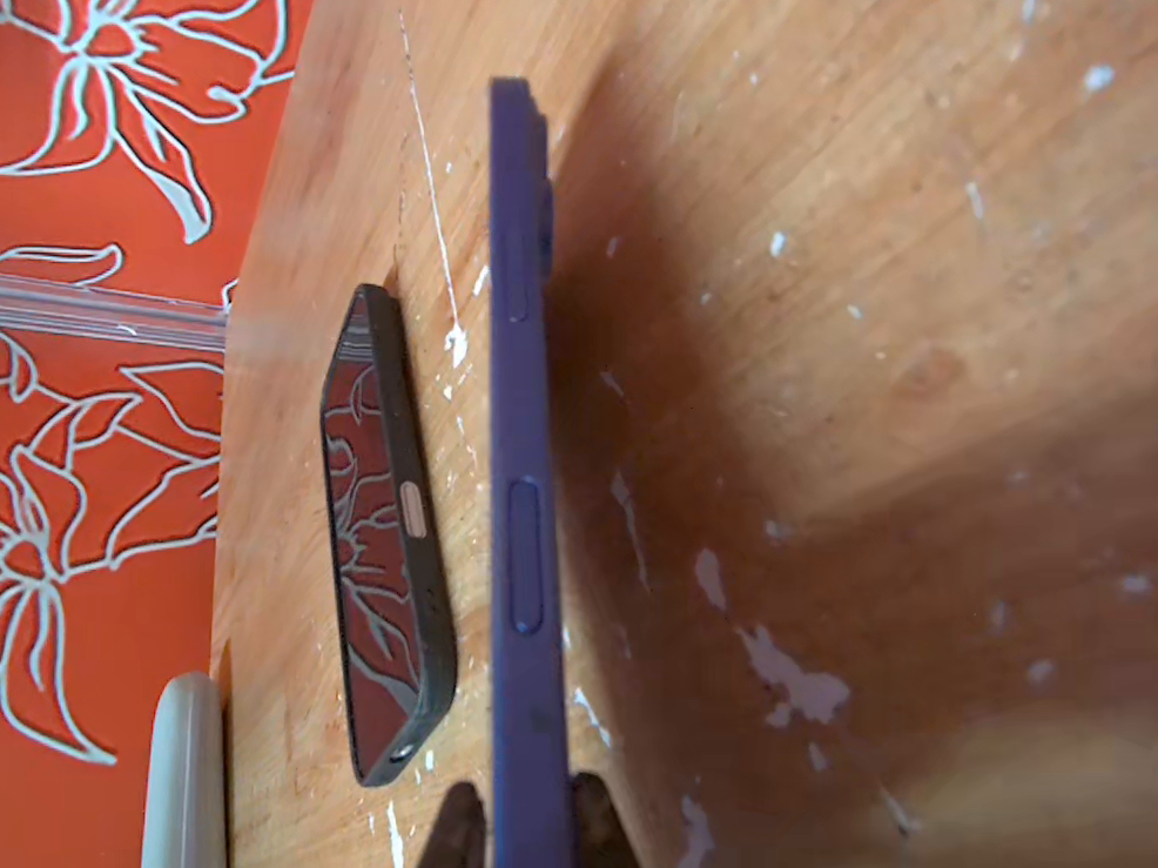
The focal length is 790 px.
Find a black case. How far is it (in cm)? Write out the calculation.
Pixel: (389, 538)
Endpoints: (365, 285), (409, 764)
Size in pixels = sqrt((409 - 365)^2 + (764 - 285)^2) = 481 px
Real size ≈ 15.0 cm
Depth = focal length * real size / size in pixels = 790 * 15.0 / 481 = 24.6 cm
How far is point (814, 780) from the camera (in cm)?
10.3
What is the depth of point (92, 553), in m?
0.736
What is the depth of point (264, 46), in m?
0.603
